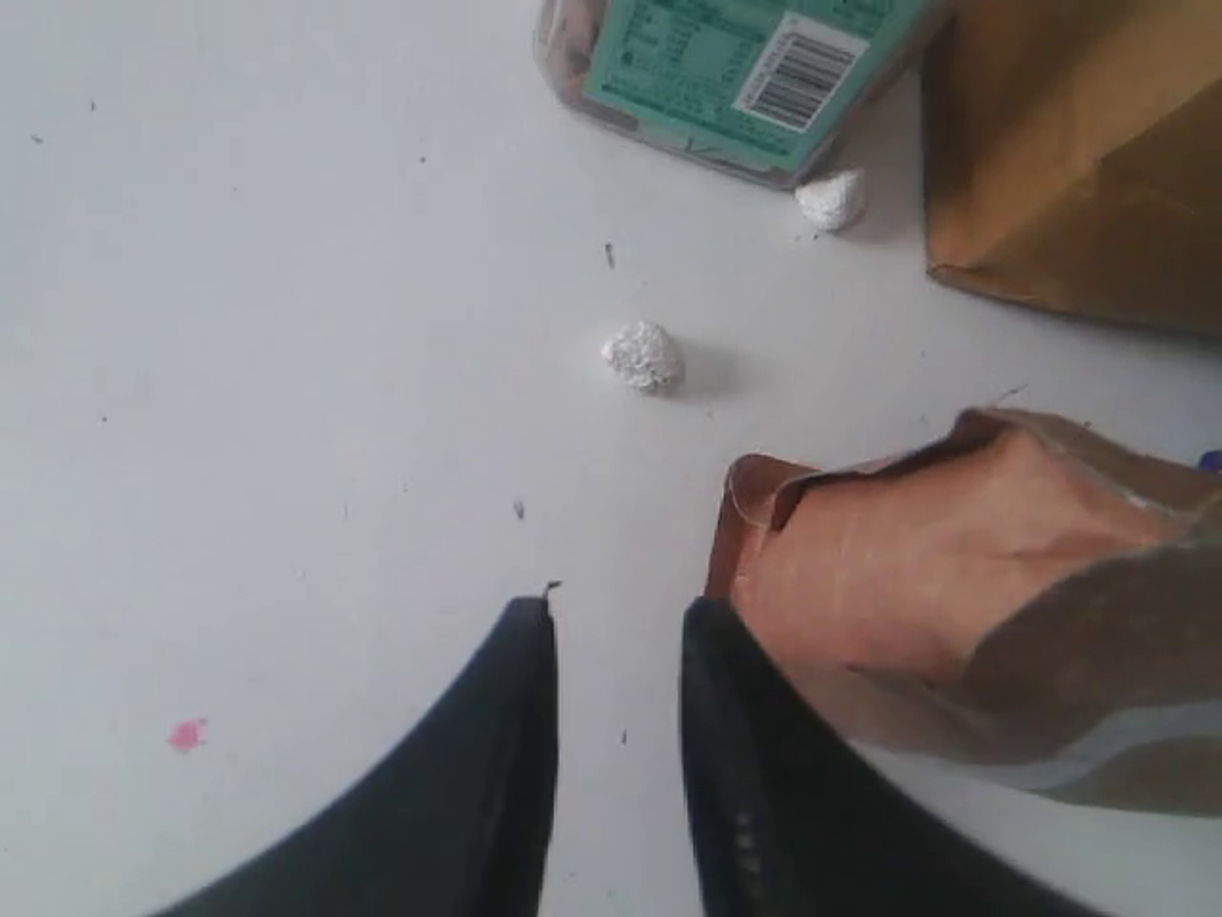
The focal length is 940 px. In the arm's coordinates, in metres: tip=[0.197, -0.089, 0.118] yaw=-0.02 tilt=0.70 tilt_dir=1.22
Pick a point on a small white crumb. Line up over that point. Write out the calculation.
Small white crumb: pixel (642, 354)
Going straight down, the gripper lands at: (494, 682)
Gap right in the image ≈ 0.033 m
Gap up in the image ≈ 0.082 m
Image right, in the arm's axes = (cos(yaw), sin(yaw)) = (cos(-0.02), sin(-0.02)) = (1.000, -0.020)
Image up, in the arm's axes = (-sin(yaw), cos(yaw)) = (0.020, 1.000)
Move = gap right * image right + gap up * image up = 0.033 * (1.000, -0.020) + 0.082 * (0.020, 1.000) = (0.035, 0.081) m
Goal = tip + move = (0.197, -0.089) + (0.035, 0.081) = (0.232, -0.008) m
Length of the move = sqrt(0.035^2 + 0.081^2) = 0.088 m
Lined up before moving (within 0.02 m)? 0.088 >= 0.02, so no
